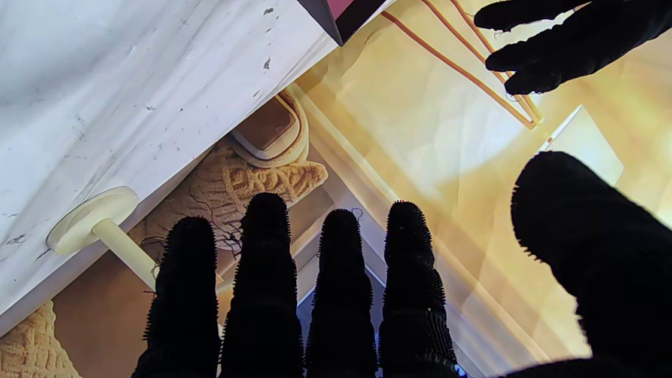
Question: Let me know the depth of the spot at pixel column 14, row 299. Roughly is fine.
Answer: Its depth is about 35 cm.

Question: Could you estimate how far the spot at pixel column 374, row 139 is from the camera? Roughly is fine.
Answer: Somewhere near 58 cm.

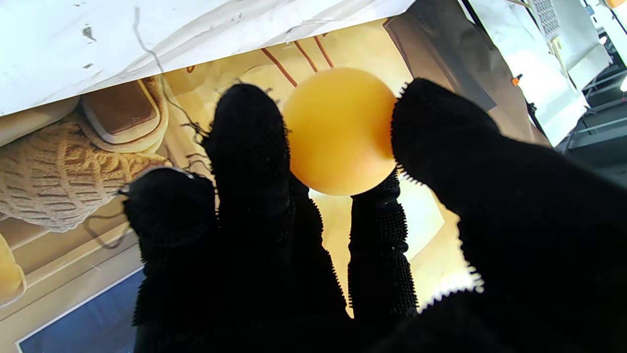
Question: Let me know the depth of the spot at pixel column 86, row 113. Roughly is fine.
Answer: Its depth is about 45 cm.

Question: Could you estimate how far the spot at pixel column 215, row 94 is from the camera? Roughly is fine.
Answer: Somewhere near 54 cm.

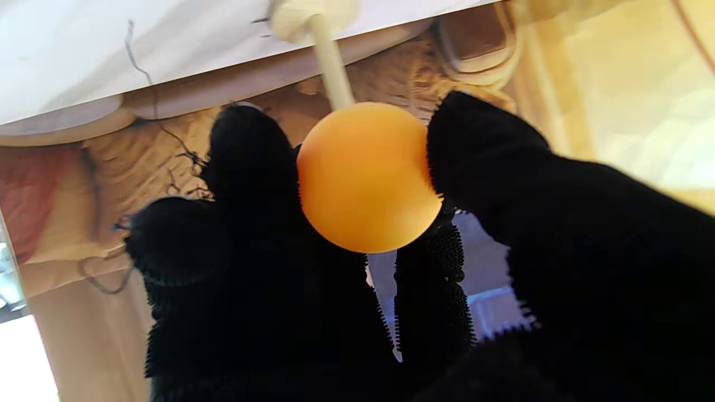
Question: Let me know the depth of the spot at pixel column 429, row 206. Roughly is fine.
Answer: Its depth is about 9 cm.

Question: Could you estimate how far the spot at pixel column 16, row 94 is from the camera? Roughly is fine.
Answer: Somewhere near 29 cm.

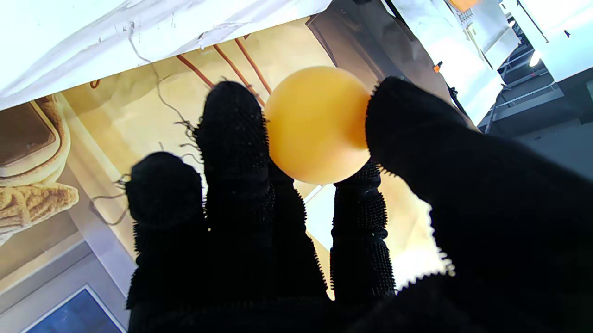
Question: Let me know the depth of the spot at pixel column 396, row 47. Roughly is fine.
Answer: Its depth is about 101 cm.

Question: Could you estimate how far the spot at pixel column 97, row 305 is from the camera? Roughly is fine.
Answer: Somewhere near 37 cm.

